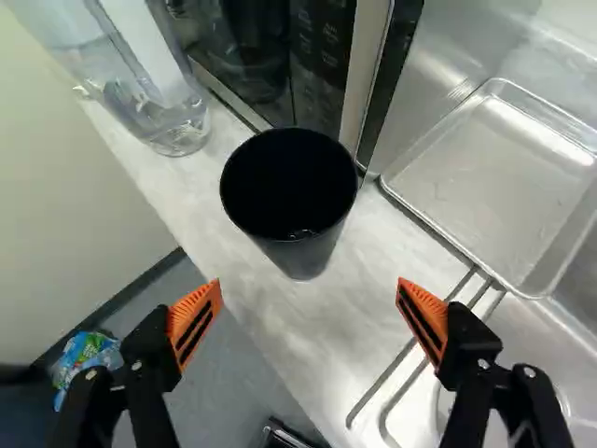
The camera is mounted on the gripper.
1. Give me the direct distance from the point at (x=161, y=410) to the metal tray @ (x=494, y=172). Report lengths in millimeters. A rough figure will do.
445 millimeters
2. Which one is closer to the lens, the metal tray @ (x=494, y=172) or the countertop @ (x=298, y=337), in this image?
the countertop
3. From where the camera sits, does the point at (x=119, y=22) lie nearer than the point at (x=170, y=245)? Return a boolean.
true
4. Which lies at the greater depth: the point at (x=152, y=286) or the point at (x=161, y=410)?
the point at (x=152, y=286)
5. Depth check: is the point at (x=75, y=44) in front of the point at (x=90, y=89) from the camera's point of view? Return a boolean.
true
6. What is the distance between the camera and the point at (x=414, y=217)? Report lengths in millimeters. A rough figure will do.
307 millimeters
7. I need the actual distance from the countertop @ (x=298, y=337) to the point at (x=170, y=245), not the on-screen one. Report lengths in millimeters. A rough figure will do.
1086 millimeters
